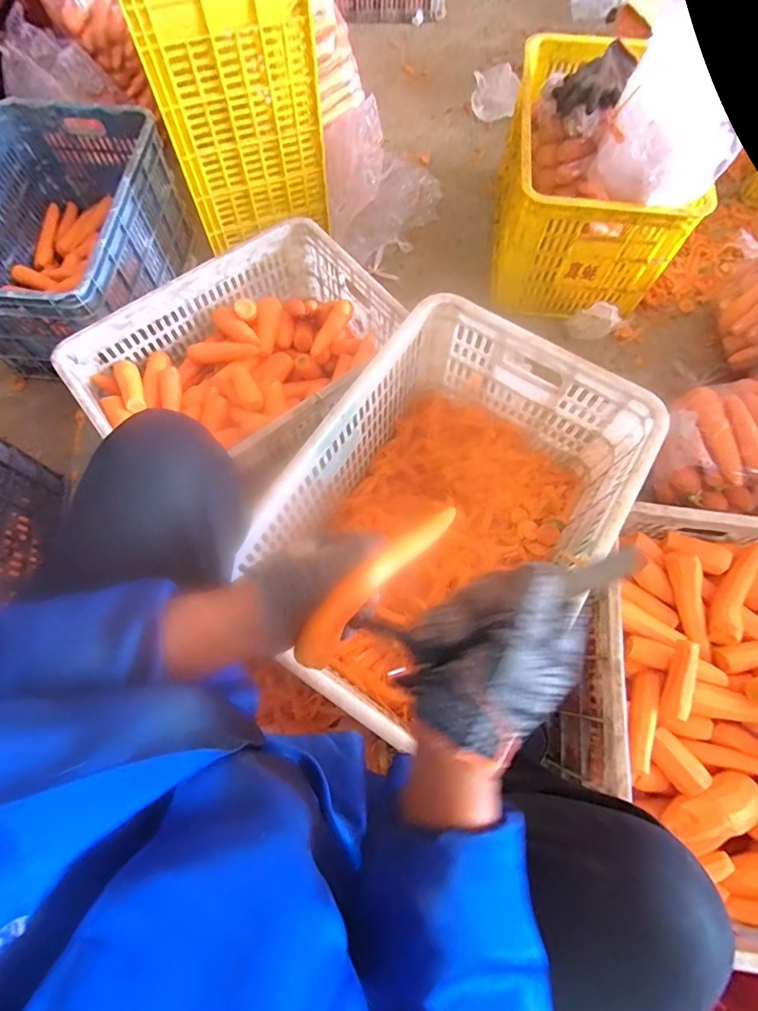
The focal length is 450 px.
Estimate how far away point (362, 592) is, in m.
0.367
